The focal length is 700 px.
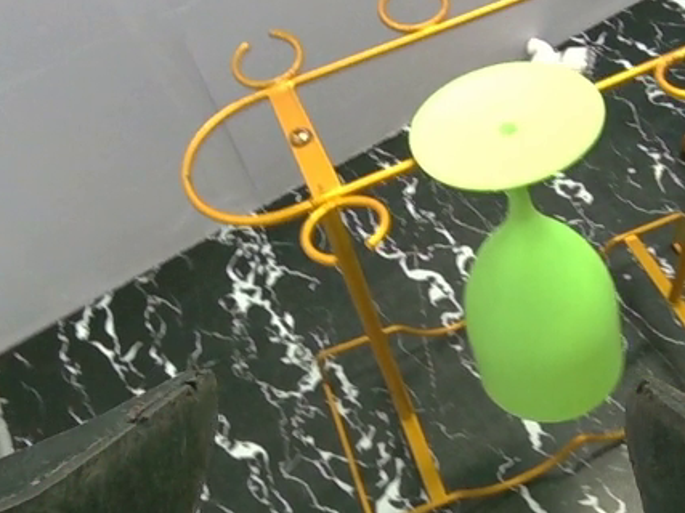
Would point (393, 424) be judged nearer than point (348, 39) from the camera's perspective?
Yes

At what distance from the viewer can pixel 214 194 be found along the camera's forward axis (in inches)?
27.87

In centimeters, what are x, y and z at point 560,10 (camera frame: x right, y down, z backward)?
(24.5, -27.5, -76.9)

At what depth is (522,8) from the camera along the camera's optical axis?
743mm

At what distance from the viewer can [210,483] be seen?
1.892 ft

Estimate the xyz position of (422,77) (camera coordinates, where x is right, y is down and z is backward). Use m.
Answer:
(0.086, -0.187, -0.737)

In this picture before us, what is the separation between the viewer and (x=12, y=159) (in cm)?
59.4

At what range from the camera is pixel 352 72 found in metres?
0.689

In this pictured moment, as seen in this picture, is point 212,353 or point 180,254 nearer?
point 212,353

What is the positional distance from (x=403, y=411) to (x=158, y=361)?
26.1cm

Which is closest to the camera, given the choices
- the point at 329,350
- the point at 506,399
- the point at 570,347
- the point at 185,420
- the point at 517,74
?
the point at 185,420

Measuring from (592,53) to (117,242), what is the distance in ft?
1.693

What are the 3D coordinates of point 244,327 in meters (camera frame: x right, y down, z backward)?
(-0.089, 0.067, -0.659)

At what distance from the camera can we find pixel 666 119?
689 mm

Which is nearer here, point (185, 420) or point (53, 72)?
point (185, 420)

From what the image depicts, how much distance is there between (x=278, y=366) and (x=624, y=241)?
321 mm

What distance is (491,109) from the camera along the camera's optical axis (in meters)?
0.273

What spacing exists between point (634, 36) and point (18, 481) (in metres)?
0.823

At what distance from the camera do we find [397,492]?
0.534 m

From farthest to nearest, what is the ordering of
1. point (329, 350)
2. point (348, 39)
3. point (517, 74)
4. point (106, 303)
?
point (106, 303) > point (348, 39) > point (329, 350) > point (517, 74)

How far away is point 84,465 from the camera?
0.097 m

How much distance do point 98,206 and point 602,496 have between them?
498mm

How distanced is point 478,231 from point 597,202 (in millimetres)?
118
